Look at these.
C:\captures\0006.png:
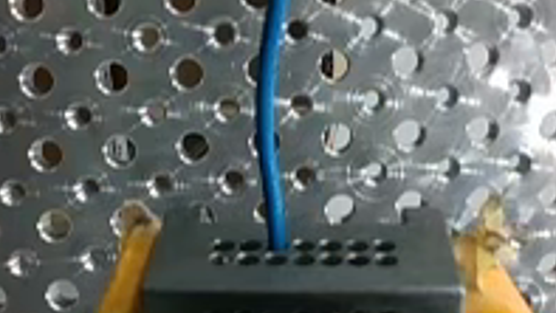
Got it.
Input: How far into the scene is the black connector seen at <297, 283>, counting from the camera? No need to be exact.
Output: approximately 4 in
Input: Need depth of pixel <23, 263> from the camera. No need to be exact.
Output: approximately 9 in
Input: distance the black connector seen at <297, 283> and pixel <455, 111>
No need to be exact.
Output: approximately 5 in
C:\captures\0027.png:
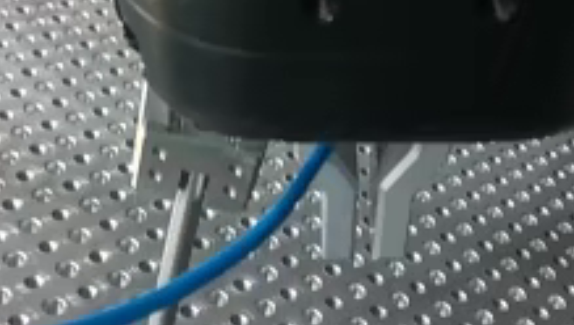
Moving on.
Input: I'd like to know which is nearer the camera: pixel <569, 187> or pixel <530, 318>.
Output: pixel <530, 318>
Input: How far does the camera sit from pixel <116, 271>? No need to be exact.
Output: approximately 13 in
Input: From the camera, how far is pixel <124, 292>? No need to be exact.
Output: approximately 12 in
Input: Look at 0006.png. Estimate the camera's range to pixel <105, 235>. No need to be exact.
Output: approximately 9 in
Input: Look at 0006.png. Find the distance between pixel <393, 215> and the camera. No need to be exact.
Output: approximately 9 in
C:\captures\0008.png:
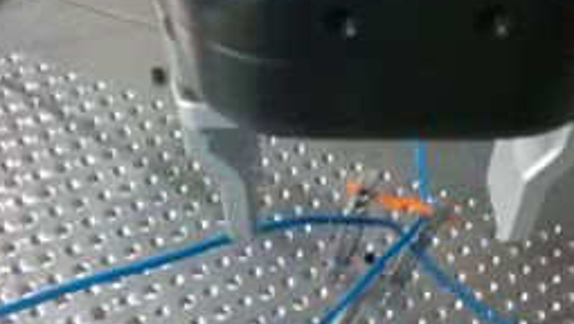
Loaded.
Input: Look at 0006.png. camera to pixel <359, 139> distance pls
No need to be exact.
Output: approximately 9 in
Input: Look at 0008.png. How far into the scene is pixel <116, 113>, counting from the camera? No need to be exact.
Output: approximately 18 in
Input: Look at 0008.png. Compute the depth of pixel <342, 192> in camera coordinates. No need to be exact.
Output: approximately 17 in
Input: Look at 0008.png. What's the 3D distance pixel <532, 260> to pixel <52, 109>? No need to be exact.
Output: approximately 13 in
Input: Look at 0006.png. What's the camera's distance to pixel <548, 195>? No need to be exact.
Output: approximately 9 in
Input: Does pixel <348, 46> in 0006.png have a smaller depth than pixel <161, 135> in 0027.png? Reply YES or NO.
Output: NO
